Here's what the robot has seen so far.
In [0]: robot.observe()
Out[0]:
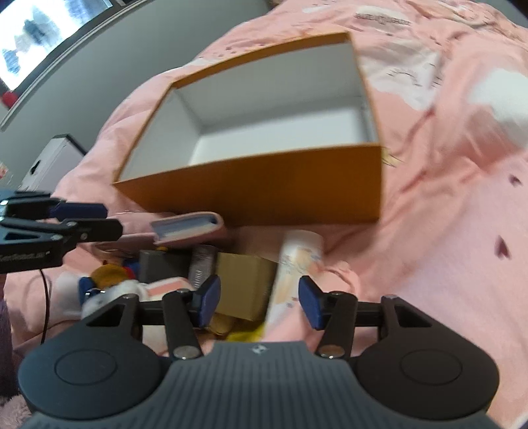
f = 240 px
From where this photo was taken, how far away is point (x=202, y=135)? 0.429 m
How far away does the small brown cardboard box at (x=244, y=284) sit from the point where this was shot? 0.213 m
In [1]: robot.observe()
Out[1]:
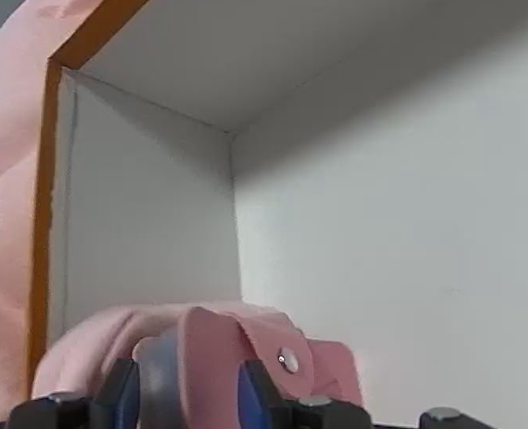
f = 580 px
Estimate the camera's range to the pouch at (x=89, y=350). 0.162 m
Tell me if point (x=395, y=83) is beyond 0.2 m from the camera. yes
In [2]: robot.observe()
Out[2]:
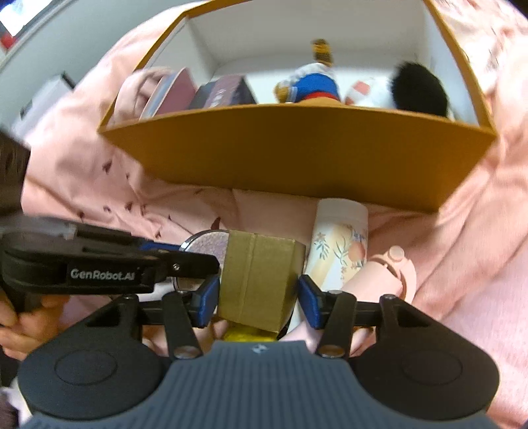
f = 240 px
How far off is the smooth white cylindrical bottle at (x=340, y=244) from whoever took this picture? 0.173 m
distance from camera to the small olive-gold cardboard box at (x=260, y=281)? 0.130 m
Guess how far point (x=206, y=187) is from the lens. 0.264 m
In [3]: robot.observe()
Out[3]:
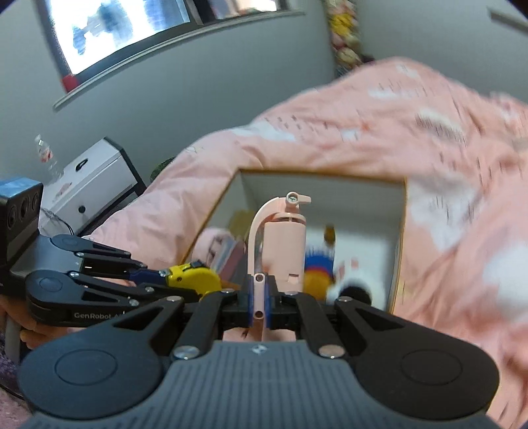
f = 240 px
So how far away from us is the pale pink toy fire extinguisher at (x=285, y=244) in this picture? 0.162 m
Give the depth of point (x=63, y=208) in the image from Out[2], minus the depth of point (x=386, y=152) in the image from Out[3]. -0.258 m
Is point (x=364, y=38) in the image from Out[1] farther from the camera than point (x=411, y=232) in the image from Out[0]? yes
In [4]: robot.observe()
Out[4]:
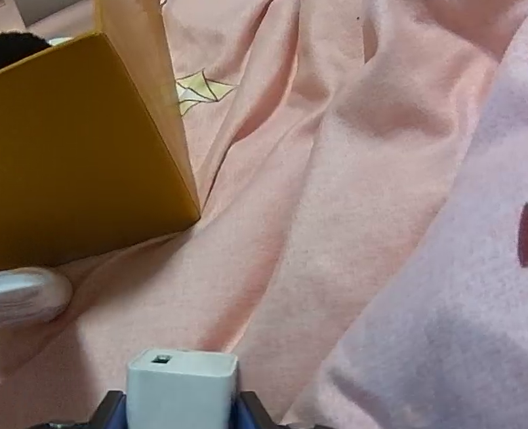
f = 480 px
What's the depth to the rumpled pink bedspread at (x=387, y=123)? 0.180 m
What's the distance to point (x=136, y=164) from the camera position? 0.189 m
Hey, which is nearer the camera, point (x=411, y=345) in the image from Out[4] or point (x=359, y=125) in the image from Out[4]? point (x=411, y=345) in the image from Out[4]
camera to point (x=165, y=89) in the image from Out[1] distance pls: 0.290 m
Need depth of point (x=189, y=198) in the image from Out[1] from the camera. 0.295 m
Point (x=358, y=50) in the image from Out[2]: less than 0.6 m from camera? yes
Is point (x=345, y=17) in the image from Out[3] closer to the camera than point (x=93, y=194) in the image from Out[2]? no
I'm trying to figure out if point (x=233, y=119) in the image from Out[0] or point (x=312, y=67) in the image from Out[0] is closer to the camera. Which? point (x=312, y=67) in the image from Out[0]
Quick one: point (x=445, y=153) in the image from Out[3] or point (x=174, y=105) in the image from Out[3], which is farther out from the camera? point (x=174, y=105) in the image from Out[3]
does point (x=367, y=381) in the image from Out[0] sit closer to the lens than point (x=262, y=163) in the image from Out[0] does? yes
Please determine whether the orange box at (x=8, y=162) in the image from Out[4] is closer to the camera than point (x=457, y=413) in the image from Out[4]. no
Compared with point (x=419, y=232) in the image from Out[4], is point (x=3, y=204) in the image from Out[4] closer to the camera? no
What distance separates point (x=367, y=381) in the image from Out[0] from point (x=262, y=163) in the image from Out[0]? 0.166 m
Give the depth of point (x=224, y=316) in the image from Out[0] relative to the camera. 0.217 m
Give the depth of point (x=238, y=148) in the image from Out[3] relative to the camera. 0.539 m
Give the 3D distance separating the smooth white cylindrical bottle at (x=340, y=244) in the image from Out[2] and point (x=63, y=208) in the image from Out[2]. 0.288 m
